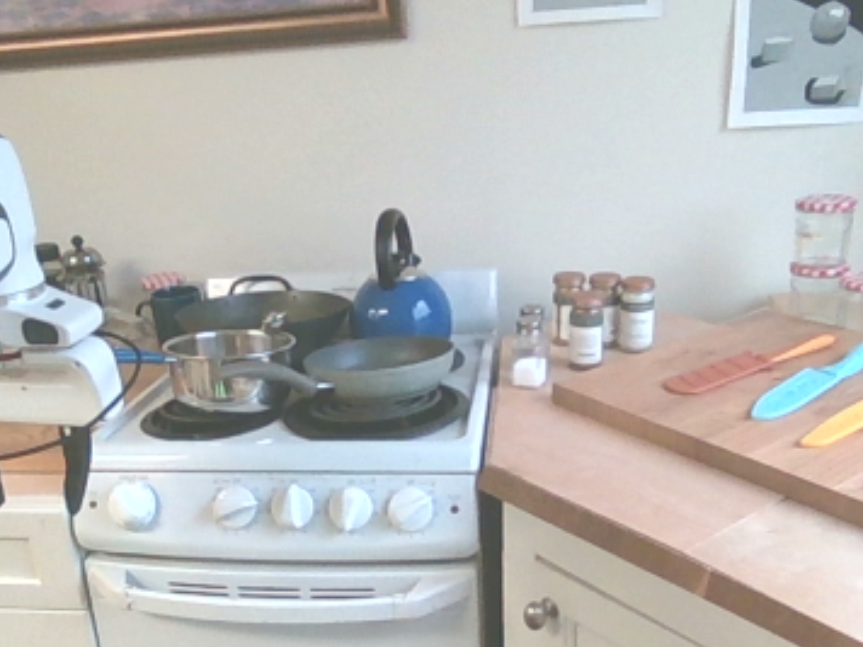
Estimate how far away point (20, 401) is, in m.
0.854
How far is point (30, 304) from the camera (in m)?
0.815
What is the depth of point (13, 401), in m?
0.856
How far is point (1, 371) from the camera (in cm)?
85.0
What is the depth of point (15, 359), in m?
0.833
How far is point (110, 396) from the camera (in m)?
0.846
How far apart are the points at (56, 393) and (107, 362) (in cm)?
5.3
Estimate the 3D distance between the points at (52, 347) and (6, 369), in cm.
7.0
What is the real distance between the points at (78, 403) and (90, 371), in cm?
3.7
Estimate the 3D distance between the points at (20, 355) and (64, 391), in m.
0.049
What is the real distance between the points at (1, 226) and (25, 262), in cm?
6.7
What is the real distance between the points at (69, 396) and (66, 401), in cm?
0.6
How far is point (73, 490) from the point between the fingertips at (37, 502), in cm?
5.6
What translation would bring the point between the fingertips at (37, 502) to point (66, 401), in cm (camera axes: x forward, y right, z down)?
-8.1, 5.3, -9.7
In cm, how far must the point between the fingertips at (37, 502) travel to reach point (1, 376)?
13.9
